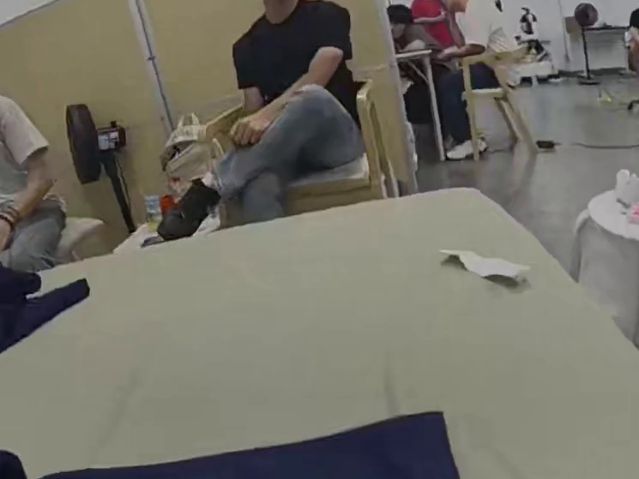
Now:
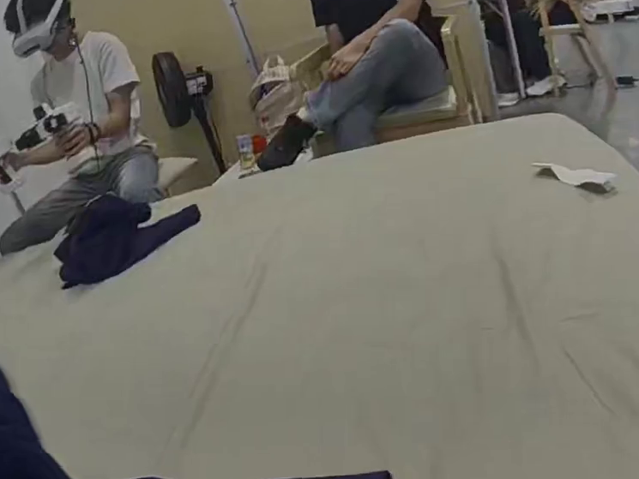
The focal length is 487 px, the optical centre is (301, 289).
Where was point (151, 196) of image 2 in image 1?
[40, 265]
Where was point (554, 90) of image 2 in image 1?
[474, 154]
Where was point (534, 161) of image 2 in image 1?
[442, 247]
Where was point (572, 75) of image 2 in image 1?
[493, 139]
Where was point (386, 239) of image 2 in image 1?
[272, 337]
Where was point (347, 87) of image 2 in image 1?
[254, 156]
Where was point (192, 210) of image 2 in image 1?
[82, 284]
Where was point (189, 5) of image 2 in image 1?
[108, 57]
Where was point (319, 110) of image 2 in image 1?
[225, 178]
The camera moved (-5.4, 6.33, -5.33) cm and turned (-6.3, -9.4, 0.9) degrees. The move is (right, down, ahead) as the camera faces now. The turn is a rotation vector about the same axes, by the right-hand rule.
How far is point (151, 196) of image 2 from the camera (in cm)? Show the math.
Same point in image 1: (40, 265)
Lens distortion: too large to triangulate
Estimated depth ≈ 155.2 cm
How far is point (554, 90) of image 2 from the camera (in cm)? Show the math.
Same point in image 1: (474, 154)
Lens distortion: too large to triangulate
Estimated depth ≈ 273.9 cm
